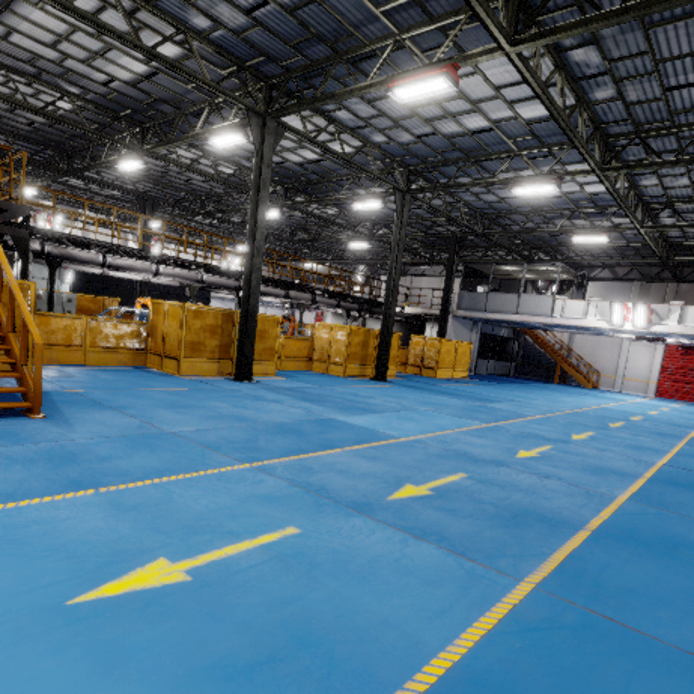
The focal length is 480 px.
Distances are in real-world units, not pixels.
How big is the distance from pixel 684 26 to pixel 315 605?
13.6 metres

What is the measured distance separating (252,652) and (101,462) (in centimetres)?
404

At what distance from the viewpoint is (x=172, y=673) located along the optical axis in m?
2.49

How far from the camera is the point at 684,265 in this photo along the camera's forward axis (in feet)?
110

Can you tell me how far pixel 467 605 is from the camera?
11.6 feet

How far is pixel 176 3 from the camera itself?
12417mm

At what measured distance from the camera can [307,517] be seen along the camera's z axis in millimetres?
4934

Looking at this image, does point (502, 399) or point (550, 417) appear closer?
point (550, 417)

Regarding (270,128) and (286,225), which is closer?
(270,128)

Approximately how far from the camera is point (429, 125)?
17.0 metres

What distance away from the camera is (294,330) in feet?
83.4

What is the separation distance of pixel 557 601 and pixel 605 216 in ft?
81.8

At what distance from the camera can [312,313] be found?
5601cm

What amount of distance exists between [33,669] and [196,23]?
577 inches

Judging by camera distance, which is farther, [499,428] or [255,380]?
[255,380]

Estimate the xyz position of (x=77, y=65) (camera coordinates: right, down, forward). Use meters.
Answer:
(-8.45, -8.72, 16.15)

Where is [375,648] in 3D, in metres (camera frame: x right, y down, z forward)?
(0.19, 1.94, 2.91)

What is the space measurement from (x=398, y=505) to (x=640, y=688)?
3.08m

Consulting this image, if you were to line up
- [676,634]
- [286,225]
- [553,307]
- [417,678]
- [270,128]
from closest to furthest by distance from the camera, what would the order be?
[417,678] < [676,634] < [270,128] < [553,307] < [286,225]

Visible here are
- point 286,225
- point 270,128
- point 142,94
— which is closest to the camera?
point 270,128

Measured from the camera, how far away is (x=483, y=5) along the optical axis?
9497mm

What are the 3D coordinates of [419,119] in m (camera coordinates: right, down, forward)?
(2.41, -7.42, 16.86)

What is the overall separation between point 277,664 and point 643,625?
2.89m
